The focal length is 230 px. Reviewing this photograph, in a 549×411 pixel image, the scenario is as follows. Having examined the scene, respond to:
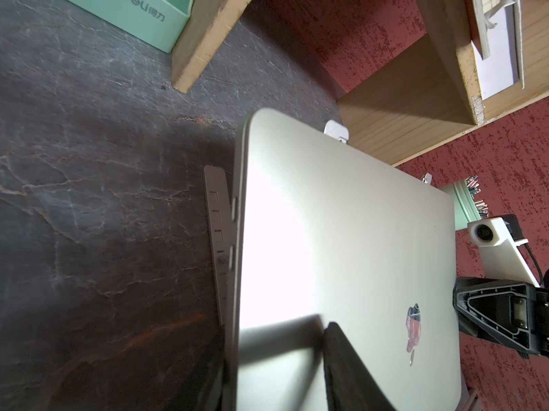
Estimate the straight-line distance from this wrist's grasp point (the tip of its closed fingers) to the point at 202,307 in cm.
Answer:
9.7

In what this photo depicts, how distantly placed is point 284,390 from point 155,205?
0.474ft

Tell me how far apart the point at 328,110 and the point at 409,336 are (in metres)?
0.43

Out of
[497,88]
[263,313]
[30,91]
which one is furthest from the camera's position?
[497,88]

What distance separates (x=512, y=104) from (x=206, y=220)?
1.460 feet

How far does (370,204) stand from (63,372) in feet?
0.57

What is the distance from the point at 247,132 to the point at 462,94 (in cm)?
38.0

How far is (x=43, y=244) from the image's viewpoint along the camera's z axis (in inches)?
4.92

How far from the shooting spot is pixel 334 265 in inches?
3.94

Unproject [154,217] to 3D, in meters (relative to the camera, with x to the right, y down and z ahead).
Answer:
(-0.087, 0.008, 0.169)

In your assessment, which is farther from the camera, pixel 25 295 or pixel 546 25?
pixel 546 25

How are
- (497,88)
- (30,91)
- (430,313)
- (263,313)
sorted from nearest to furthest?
(263,313), (30,91), (430,313), (497,88)

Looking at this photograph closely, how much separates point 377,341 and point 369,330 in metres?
0.01

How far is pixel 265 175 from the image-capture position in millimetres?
80

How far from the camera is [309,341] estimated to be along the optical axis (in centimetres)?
8.6

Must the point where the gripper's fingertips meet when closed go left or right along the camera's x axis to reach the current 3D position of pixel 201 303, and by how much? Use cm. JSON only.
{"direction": "left", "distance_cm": 5.6}

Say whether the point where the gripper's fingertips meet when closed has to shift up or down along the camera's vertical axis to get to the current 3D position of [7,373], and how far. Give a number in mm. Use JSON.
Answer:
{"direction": "down", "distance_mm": 20}

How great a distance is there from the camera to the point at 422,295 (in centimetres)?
18.5

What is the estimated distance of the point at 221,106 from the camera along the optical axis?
25.9 cm

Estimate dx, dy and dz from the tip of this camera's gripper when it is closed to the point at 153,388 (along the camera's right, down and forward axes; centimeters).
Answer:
(-7.3, 5.2, 4.2)

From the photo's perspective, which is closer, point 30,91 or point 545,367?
point 30,91

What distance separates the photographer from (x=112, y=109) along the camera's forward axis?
173 millimetres

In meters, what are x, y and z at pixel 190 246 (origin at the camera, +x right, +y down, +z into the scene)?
(-0.065, 0.030, 0.182)

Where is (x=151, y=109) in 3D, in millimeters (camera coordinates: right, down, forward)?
(-103, -75, 196)

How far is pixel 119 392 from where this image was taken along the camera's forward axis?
0.417 feet

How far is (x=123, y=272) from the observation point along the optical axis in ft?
0.48
